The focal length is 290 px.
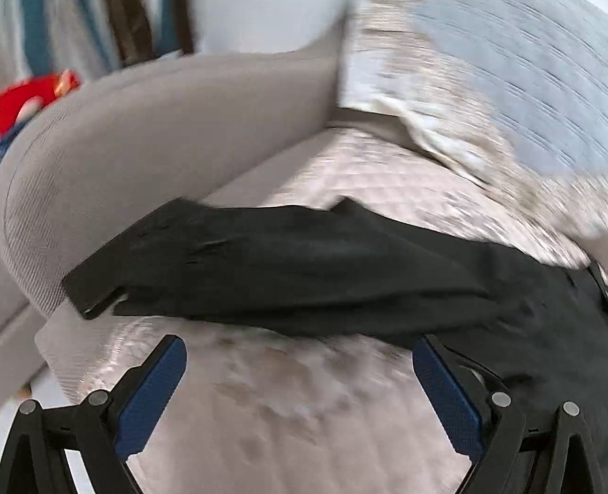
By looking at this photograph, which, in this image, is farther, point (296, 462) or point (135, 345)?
point (135, 345)

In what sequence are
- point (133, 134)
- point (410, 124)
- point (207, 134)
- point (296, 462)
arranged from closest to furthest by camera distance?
point (296, 462) → point (133, 134) → point (207, 134) → point (410, 124)

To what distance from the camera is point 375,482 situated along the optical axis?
0.11 meters

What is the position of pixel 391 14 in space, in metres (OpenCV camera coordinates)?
(0.134, -0.350, 0.311)

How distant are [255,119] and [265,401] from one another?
282mm

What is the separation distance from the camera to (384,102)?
36.4 cm

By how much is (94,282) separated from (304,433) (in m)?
0.17

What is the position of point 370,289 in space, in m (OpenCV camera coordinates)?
(0.044, 0.028, 0.184)

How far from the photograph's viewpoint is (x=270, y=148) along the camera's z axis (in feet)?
1.13

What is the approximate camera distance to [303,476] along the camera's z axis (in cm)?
11.1

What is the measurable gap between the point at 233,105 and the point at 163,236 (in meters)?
0.15

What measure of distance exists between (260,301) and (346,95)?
1.151 ft

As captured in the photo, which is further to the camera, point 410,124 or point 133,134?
point 410,124

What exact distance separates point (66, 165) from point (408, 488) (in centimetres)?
29.1

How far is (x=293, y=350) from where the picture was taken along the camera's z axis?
6.36 inches

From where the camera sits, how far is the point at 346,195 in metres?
0.28

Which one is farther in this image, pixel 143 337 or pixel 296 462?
pixel 143 337

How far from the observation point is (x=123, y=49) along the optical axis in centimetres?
50.8

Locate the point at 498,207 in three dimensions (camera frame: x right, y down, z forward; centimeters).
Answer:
(27.4, -5.6, 33.5)

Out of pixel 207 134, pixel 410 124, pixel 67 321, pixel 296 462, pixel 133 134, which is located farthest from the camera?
pixel 410 124

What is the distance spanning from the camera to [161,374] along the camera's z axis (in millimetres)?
83

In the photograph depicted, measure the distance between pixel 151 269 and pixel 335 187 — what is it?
0.633 ft

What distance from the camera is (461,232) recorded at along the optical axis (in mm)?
276
